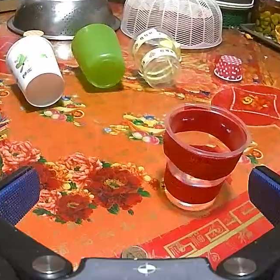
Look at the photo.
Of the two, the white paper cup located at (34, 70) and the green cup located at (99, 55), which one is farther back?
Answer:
the green cup
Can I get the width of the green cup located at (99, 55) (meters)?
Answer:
~0.063 meters
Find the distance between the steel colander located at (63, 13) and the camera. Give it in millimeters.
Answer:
~617 millimeters
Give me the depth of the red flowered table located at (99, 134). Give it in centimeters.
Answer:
~36.4 centimeters
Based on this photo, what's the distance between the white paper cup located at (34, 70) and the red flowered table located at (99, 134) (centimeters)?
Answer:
~10.9 centimeters
